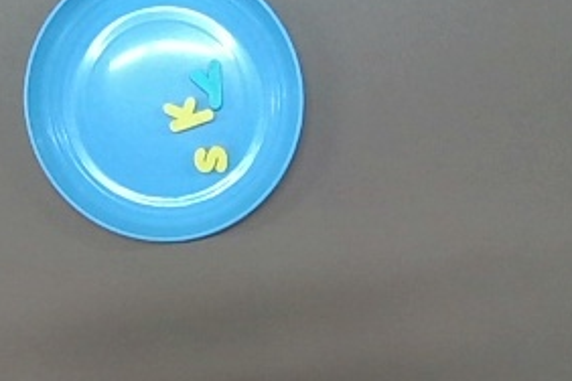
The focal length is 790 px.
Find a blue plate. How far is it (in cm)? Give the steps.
Position in the image: (159, 33)
Edge pixels: (25, 99), (303, 99)
Apparent size = 303 - 25 = 278 px
True size ≈ 19.7 cm
Depth = focal length × true size / apparent size = 790 × 19.7 / 278 = 56.0 cm
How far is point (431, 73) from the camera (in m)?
0.568
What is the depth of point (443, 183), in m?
0.585
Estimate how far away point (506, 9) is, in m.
0.557
